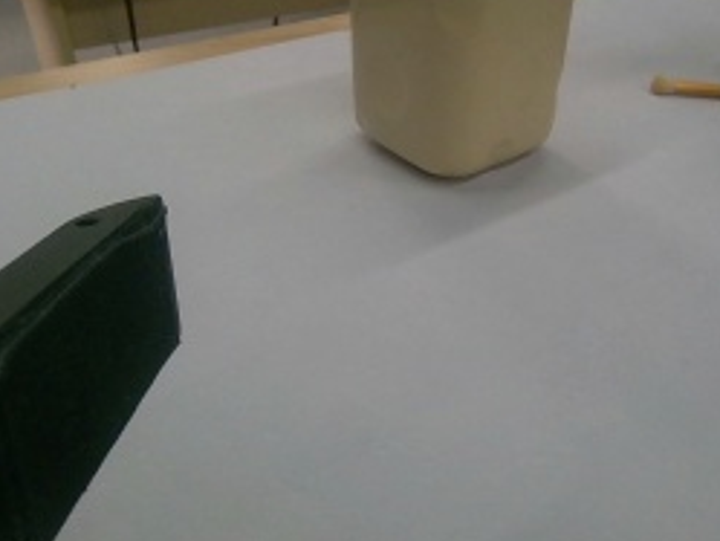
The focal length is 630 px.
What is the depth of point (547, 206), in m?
0.288
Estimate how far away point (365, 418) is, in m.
0.188
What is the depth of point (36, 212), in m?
0.273
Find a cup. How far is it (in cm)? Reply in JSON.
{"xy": [464, 39], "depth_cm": 25.5}
